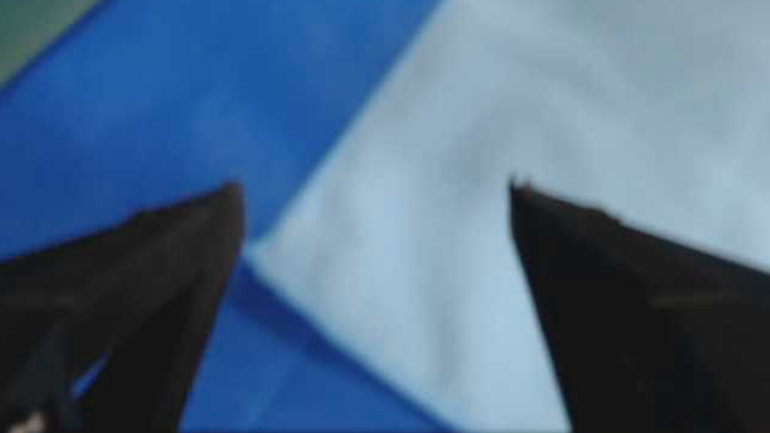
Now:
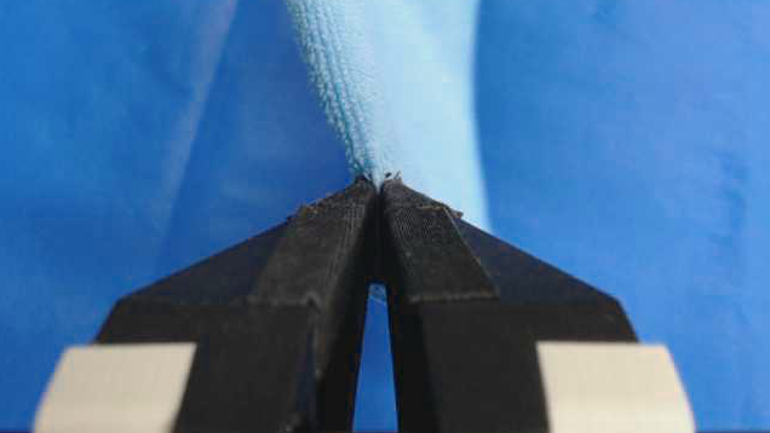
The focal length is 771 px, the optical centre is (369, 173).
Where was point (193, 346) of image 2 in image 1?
on the gripper
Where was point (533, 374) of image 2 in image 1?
on the gripper
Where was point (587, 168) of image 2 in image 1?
out of view
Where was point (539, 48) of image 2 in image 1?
out of view
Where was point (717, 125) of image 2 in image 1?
out of view
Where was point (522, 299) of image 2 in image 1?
on the gripper
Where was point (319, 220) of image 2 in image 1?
on the gripper
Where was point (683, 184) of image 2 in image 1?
out of view
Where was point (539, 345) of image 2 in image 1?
on the gripper
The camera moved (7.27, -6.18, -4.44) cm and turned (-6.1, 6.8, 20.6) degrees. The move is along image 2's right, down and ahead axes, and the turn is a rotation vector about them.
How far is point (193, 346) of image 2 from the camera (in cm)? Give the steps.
Match in image 1: it moves with the camera, so can't triangulate
Depth ≈ 8.3 cm
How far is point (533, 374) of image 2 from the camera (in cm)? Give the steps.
Match in image 1: it moves with the camera, so can't triangulate
Depth ≈ 8.4 cm
